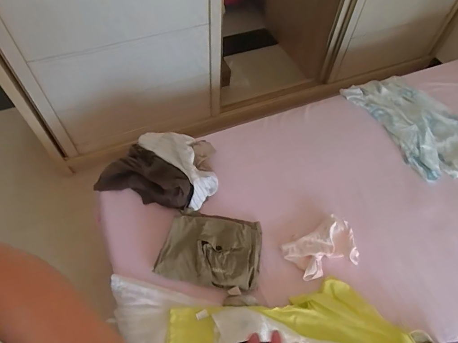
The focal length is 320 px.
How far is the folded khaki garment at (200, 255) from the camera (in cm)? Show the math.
Endpoints: (162, 244), (259, 262)
Physical span ≈ 27.5 cm
Apparent span = √((259 − 162)² + (262 − 244)²) = 99 px
Depth = focal length × physical span ÷ apparent span = 320 × 27.5 ÷ 99 = 88.9 cm
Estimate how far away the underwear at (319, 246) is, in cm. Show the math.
Endpoints: (285, 259), (346, 221)
Physical span ≈ 20.7 cm
Apparent span = √((346 − 285)² + (259 − 221)²) = 72 px
Depth = focal length × physical span ÷ apparent span = 320 × 20.7 ÷ 72 = 92.0 cm
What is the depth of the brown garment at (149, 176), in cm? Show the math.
Endpoints: (103, 170), (192, 194)
Physical span ≈ 29.7 cm
Apparent span = √((192 − 103)² + (194 − 170)²) = 92 px
Depth = focal length × physical span ÷ apparent span = 320 × 29.7 ÷ 92 = 103.3 cm
